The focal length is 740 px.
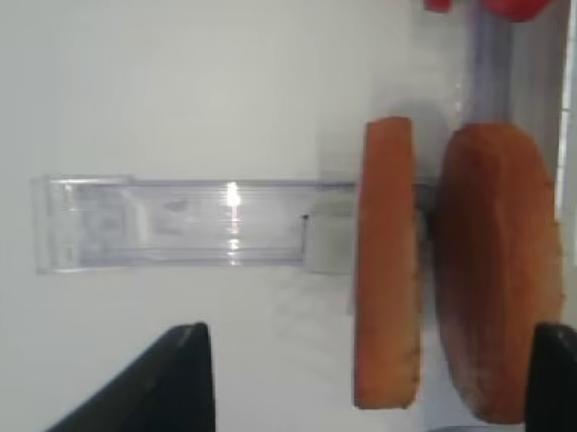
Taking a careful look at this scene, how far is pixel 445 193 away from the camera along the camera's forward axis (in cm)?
25.5

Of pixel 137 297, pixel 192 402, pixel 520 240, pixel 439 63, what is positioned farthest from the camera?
pixel 137 297

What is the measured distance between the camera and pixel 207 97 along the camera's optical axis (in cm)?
28.8

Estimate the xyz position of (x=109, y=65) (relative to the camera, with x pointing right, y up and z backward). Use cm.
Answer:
(-6.8, 5.8, -29.0)

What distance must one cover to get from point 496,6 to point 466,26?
4.8 cm

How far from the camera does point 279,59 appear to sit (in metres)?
0.282

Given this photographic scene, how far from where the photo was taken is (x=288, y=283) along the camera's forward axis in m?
0.302

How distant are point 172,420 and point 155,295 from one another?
0.693 ft

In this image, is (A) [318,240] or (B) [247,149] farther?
(B) [247,149]

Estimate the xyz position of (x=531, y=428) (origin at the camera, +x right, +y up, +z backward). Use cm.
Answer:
(3.8, -3.3, -11.4)

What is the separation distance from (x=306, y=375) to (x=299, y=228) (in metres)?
0.063

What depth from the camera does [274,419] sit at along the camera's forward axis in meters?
0.316

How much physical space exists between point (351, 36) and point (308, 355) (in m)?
0.131

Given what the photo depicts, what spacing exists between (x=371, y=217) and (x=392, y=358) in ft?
0.127

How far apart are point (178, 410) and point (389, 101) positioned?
0.198 metres

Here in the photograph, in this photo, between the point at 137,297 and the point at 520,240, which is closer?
the point at 520,240

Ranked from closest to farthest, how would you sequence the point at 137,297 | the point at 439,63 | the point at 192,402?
1. the point at 192,402
2. the point at 439,63
3. the point at 137,297

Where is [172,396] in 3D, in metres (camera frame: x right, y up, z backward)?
(-0.015, -0.024, -0.101)

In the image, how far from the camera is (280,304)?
30.4 centimetres

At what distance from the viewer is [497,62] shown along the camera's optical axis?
272mm

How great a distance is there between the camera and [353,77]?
280 millimetres

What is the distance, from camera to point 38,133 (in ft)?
0.983

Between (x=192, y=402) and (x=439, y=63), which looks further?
(x=439, y=63)
